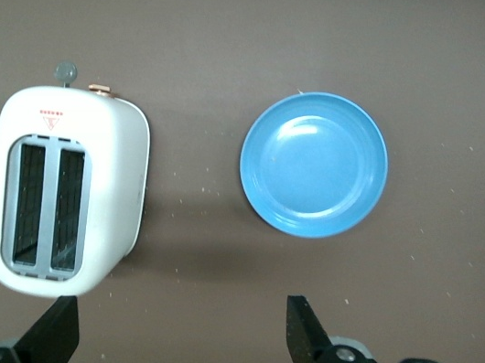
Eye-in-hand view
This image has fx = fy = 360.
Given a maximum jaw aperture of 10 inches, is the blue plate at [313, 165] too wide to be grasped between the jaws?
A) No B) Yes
A) No
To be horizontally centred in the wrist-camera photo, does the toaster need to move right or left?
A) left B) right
B) right
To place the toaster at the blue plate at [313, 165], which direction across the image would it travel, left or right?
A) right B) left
A) right
